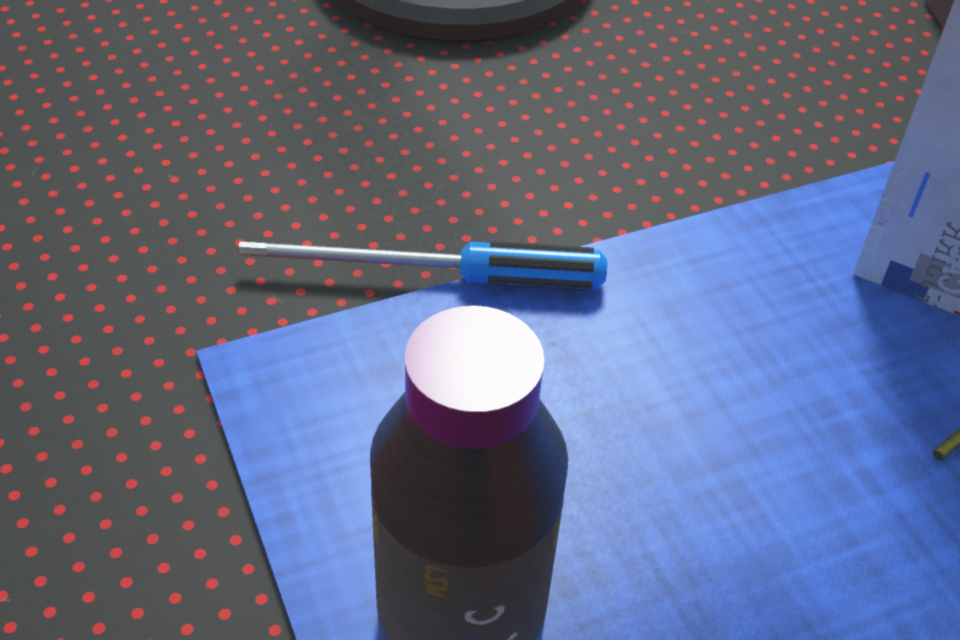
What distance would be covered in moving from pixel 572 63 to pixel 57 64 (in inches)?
8.80

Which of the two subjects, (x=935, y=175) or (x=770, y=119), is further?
(x=770, y=119)

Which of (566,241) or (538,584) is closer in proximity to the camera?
(538,584)

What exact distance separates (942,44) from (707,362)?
0.414ft

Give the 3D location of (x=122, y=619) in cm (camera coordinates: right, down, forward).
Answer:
(-10.2, 8.6, 34.8)

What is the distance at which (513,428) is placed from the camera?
0.26 m

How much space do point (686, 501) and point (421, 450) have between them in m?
0.14

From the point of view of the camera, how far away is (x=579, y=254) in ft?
1.42

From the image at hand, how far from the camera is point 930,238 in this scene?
0.42m

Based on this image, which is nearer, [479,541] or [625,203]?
[479,541]

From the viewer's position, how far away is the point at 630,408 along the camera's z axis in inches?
15.91

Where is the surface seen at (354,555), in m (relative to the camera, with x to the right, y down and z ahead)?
(-0.037, 0.070, 0.362)

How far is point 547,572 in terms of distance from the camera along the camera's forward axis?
306 mm

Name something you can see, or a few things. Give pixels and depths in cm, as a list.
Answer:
- screwdriver (473, 262): 43.0 cm

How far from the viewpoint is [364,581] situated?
35.6cm

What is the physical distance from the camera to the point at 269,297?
0.44 metres

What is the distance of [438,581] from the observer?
11.32 inches
